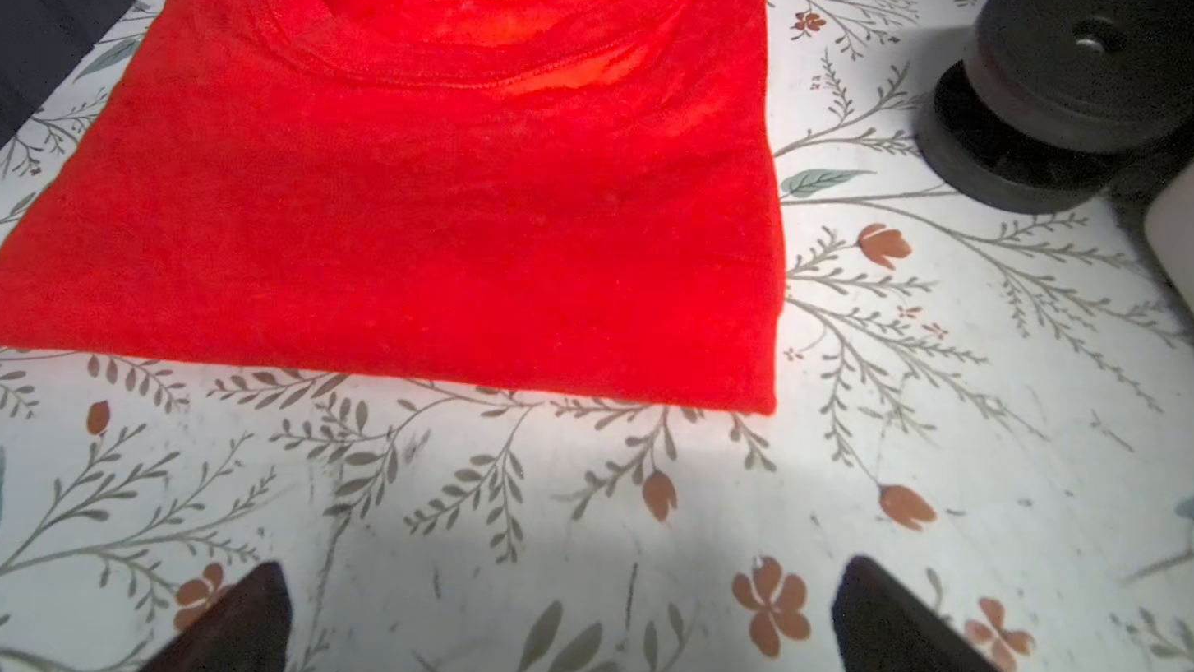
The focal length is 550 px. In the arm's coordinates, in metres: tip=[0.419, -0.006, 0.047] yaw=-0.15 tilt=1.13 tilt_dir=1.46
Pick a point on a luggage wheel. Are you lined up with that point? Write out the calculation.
Luggage wheel: at (1079, 62)
Where the gripper would land if lowered vertically: (567, 626)
Offset right in the picture: about 0.144 m
Offset up in the picture: about 0.116 m
Picture right, in the arm's axes = (cos(yaw), sin(yaw)) = (cos(-0.15), sin(-0.15)) = (0.989, -0.149)
Picture up, in the arm's axes = (-sin(yaw), cos(yaw)) = (0.149, 0.989)
Move = offset right * picture right + offset up * picture up = 0.144 * (0.989, -0.149) + 0.116 * (0.149, 0.989) = (0.160, 0.093) m
New position = tip + move = (0.419, -0.006) + (0.160, 0.093) = (0.579, 0.087) m
Length of the move = sqrt(0.160^2 + 0.093^2) = 0.185 m
Lined up (within 0.02 m)? 0.185 >= 0.02, so no
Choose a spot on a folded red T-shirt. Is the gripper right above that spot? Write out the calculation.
Folded red T-shirt: at (411, 190)
Where the gripper would land if lowered vertically: (567, 626)
Offset right in the picture: about -0.046 m
Offset up in the picture: about 0.107 m
Picture right, in the arm's axes = (cos(yaw), sin(yaw)) = (cos(-0.15), sin(-0.15)) = (0.989, -0.149)
Picture up, in the arm's axes = (-sin(yaw), cos(yaw)) = (0.149, 0.989)
Move = offset right * picture right + offset up * picture up = -0.046 * (0.989, -0.149) + 0.107 * (0.149, 0.989) = (-0.030, 0.113) m
New position = tip + move = (0.419, -0.006) + (-0.030, 0.113) = (0.389, 0.107) m
Length of the move = sqrt((-0.030)^2 + 0.113^2) = 0.117 m
Lined up (within 0.02 m)? 0.117 >= 0.02, so no
